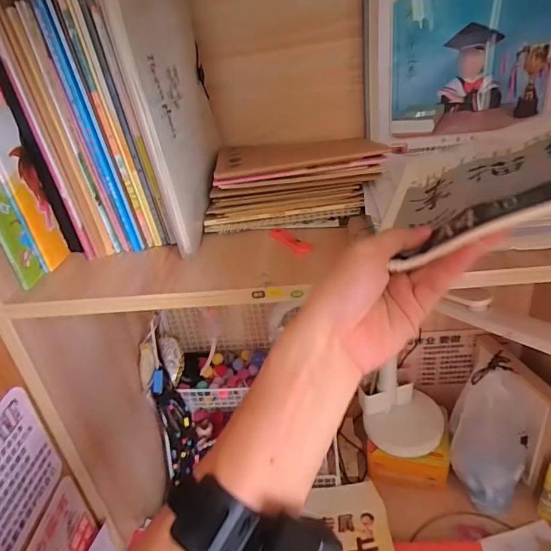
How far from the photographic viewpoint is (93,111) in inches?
16.10

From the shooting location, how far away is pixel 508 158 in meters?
0.322

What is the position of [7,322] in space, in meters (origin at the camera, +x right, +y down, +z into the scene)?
(-0.258, 0.044, 0.418)

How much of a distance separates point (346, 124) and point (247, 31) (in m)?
0.184

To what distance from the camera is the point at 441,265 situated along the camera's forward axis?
26.1 centimetres

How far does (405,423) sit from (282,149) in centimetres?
53.7

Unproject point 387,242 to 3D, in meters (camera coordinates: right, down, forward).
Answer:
(0.078, -0.023, 0.287)

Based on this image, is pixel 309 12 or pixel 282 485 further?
pixel 309 12

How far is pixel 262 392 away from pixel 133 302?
0.173 meters

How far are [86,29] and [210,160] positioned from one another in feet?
0.592

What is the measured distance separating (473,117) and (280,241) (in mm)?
336

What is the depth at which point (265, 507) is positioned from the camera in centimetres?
24.8

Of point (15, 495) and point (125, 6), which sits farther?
point (15, 495)

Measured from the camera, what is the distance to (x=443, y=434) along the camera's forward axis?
74.6cm

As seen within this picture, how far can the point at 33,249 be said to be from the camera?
0.445 metres

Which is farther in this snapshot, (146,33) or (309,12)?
(309,12)

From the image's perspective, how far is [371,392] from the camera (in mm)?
763

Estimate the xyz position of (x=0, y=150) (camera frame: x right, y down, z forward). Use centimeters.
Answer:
(-26.1, -12.0, 40.0)

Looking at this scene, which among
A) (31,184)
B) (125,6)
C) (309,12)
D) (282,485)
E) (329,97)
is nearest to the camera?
(282,485)

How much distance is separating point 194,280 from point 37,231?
0.177 meters

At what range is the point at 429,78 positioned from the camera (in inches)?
20.99

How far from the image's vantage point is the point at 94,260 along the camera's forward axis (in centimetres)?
48.0

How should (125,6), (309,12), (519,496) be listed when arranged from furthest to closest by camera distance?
1. (519,496)
2. (309,12)
3. (125,6)
